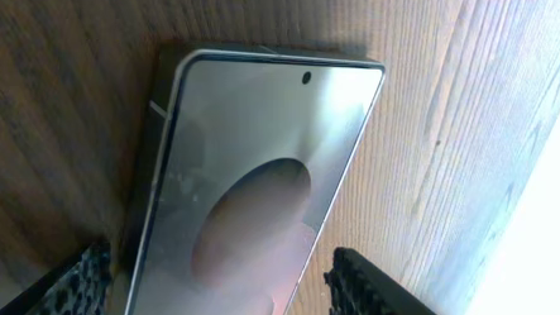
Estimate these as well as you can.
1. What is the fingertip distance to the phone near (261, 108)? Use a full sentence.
The Euclidean distance from the gripper fingertips to the phone near (261, 108) is 39 millimeters.
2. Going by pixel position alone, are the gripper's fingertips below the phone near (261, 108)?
Yes.
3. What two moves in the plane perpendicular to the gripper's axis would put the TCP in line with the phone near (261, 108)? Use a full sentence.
The in-plane displacement from the gripper axis to the phone near (261, 108) amounts to 9 millimeters right and 32 millimeters up.
